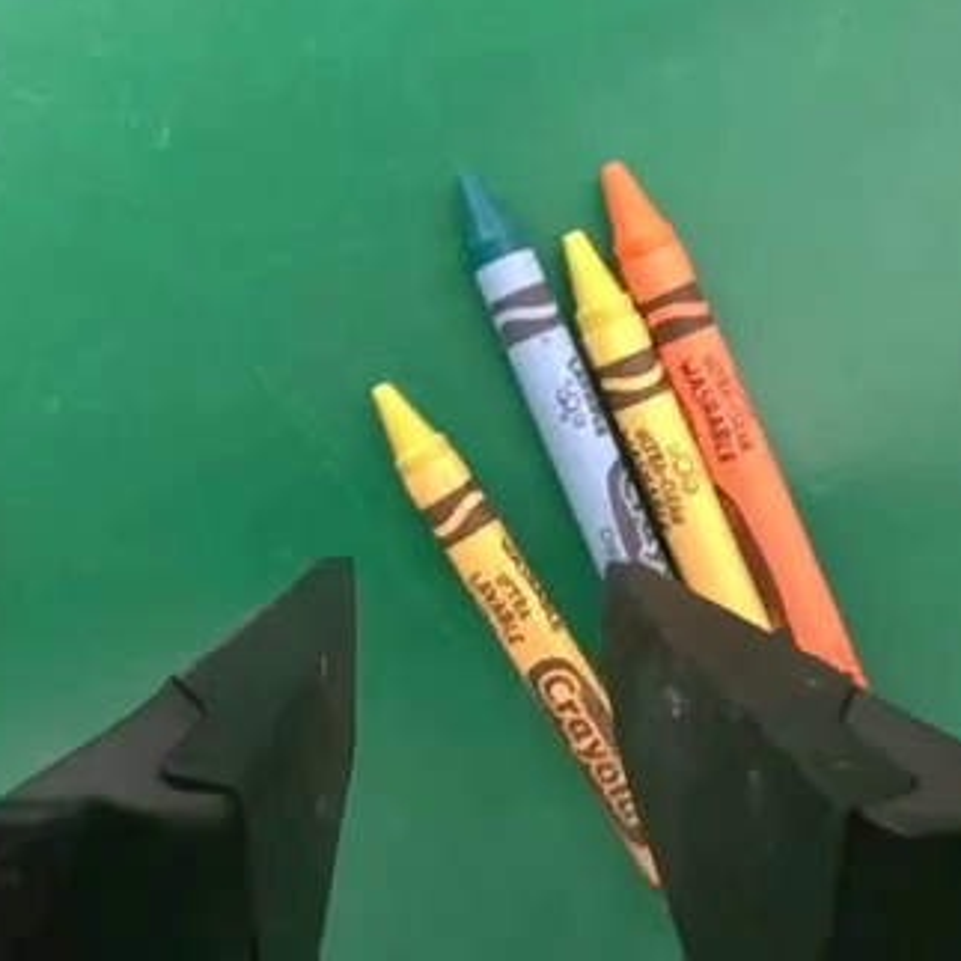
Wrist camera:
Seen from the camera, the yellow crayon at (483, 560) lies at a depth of 130 mm.
